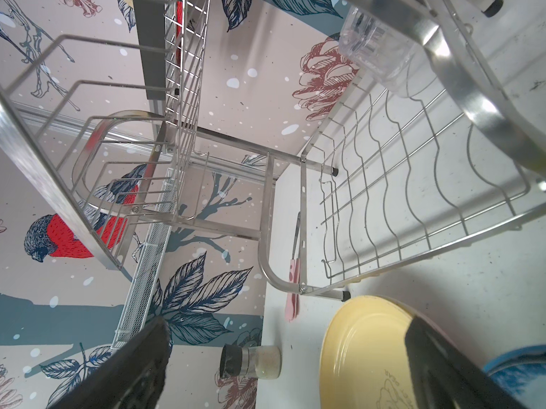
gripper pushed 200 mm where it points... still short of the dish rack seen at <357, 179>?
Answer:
yes
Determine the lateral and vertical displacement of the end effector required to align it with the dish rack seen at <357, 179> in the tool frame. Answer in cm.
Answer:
right by 12.6 cm, down by 8.5 cm
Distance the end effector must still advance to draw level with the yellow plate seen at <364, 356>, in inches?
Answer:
4.3 in
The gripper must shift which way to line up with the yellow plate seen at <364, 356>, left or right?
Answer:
right
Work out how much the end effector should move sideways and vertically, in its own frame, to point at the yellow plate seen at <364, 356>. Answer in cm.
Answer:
right by 9.3 cm, down by 20.5 cm
